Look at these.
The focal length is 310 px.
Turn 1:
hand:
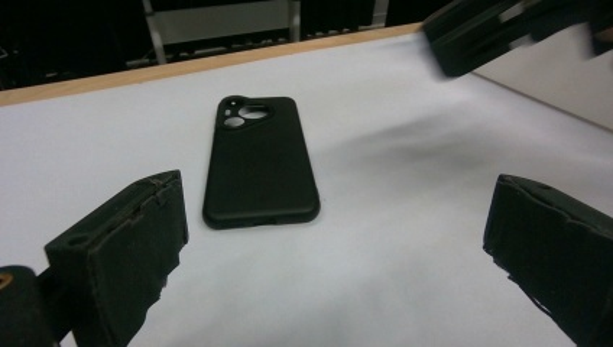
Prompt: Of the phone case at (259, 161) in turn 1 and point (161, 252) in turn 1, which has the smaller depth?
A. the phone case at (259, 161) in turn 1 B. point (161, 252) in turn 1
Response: B.

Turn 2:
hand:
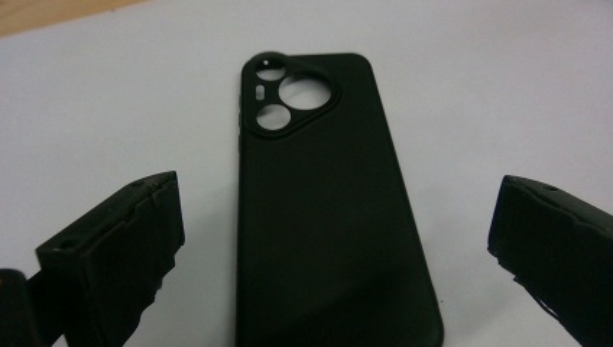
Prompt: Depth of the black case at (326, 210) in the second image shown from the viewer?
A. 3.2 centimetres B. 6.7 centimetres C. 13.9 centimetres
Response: C.

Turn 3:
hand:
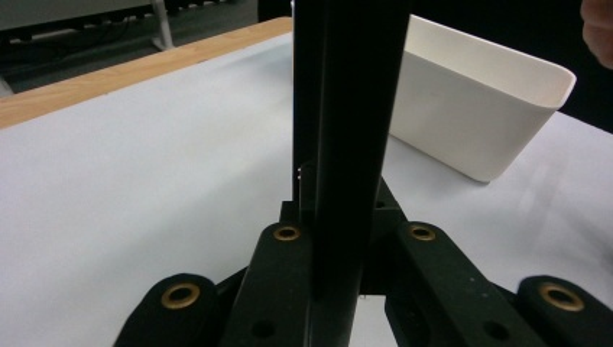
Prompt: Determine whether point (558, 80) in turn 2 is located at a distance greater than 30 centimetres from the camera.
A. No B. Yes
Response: A.

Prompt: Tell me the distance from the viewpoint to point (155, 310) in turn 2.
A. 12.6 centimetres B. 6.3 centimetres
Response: A.

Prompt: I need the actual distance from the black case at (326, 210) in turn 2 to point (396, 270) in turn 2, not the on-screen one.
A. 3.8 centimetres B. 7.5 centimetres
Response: A.

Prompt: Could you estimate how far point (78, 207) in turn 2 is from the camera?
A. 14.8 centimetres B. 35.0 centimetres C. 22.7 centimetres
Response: A.

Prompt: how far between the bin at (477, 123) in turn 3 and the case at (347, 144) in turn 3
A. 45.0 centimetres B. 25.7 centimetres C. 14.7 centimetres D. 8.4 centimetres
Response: B.

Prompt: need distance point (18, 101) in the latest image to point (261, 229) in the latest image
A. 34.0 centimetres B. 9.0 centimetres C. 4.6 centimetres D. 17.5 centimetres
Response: A.

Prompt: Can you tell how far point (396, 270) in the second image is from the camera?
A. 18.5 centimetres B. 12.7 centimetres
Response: B.

